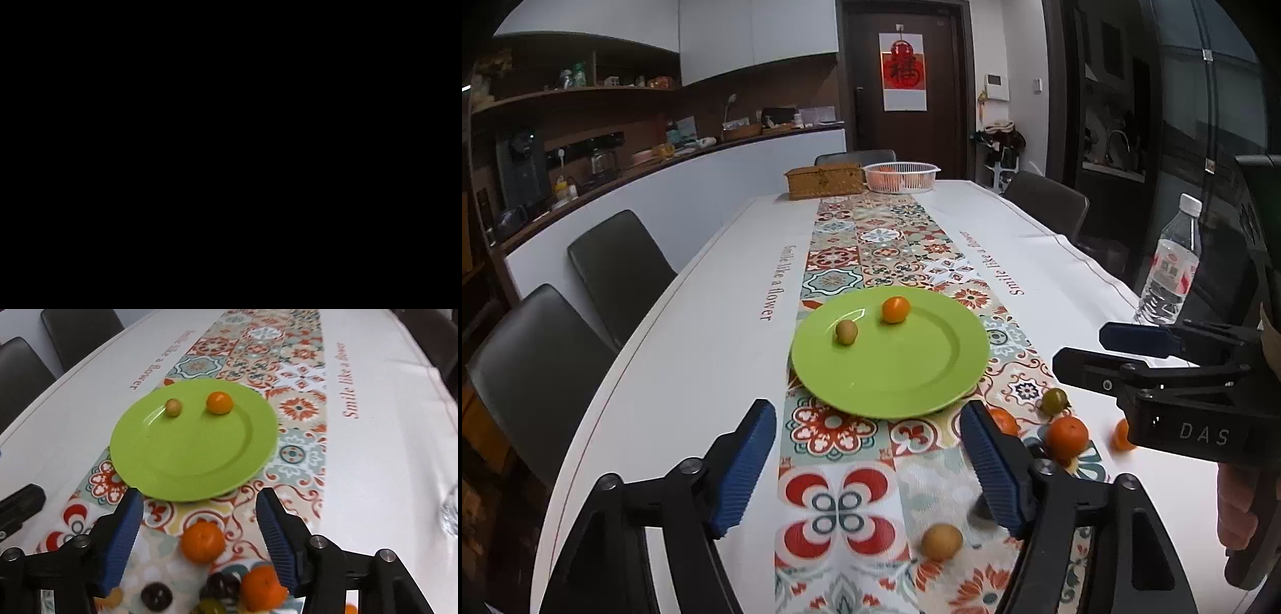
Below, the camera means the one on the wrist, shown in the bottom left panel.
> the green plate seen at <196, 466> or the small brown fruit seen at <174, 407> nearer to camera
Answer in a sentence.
Pretty sure it's the green plate.
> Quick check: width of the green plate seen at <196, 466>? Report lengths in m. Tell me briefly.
Close to 0.215 m.
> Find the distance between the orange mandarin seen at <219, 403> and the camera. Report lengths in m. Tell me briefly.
About 0.345 m.
